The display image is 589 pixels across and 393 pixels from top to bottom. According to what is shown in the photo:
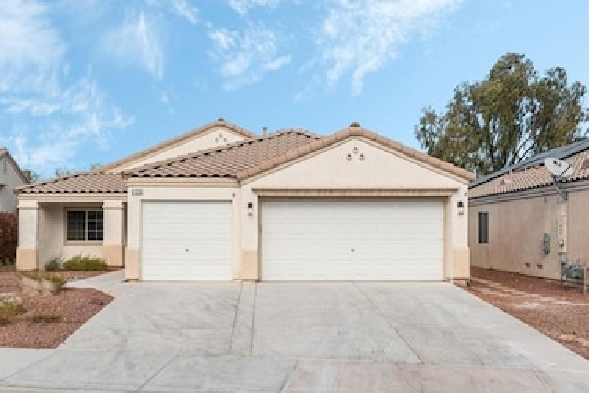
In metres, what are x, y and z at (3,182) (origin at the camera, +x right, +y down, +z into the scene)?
(-14.00, -0.65, 29.35)

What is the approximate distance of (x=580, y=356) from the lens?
36.0ft

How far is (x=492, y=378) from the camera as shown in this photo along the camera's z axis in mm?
9606

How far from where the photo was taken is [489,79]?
1661 inches

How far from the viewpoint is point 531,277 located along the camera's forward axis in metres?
22.8

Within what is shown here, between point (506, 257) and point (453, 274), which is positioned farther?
point (506, 257)

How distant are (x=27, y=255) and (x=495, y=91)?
30.3m

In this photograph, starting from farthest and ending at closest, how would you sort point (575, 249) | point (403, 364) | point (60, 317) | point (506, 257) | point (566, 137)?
point (566, 137), point (506, 257), point (575, 249), point (60, 317), point (403, 364)

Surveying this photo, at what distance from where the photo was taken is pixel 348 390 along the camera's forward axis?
28.7 feet

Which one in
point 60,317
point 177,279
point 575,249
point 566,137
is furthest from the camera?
point 566,137

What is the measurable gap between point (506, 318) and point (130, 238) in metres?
9.36

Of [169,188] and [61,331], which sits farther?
[169,188]

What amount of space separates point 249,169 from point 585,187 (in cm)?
988

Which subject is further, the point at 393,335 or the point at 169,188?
the point at 169,188

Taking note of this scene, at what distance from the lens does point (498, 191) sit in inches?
1007

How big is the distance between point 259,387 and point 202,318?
4.43 metres

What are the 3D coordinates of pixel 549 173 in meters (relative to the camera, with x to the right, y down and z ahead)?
(8.19, -0.79, 21.97)

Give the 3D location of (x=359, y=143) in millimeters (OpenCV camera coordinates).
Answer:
(1747, -1473, 17846)

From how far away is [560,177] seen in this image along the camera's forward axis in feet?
67.9

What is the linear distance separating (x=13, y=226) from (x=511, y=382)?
2173cm

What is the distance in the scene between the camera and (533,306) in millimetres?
15748

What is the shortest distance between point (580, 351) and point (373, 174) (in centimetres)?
765

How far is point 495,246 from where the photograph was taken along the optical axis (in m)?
26.3
